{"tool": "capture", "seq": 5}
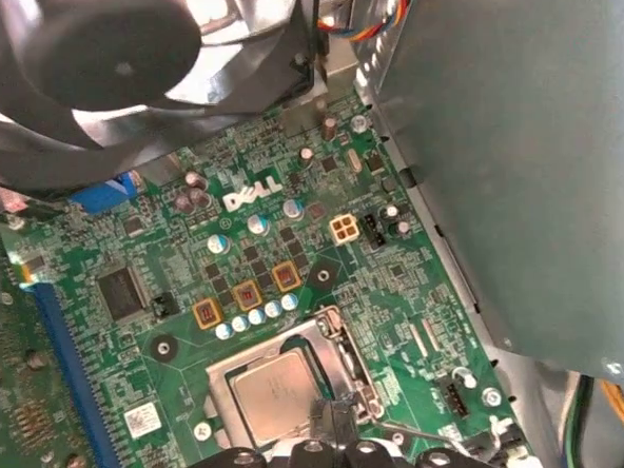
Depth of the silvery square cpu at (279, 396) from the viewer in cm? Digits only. 16.8
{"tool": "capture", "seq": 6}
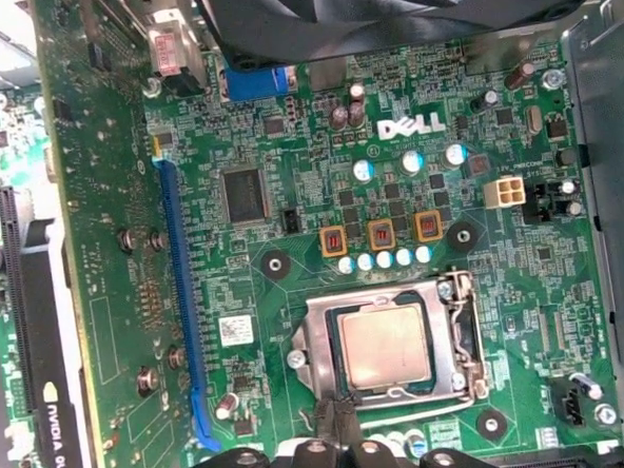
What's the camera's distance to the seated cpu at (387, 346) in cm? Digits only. 15.9
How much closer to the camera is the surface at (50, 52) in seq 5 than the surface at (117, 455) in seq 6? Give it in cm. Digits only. 2.2
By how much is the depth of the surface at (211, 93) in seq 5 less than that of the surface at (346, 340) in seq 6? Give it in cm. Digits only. 3.0
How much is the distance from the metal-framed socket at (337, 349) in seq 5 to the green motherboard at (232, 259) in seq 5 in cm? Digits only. 5.9
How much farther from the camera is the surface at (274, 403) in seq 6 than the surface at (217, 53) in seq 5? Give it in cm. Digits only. 4.3
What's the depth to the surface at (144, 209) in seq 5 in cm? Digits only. 18.3
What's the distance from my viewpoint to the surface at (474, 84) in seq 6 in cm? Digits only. 16.6
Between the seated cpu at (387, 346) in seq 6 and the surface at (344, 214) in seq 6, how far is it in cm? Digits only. 5.4
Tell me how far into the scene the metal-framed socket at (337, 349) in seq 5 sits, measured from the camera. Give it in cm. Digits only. 17.2
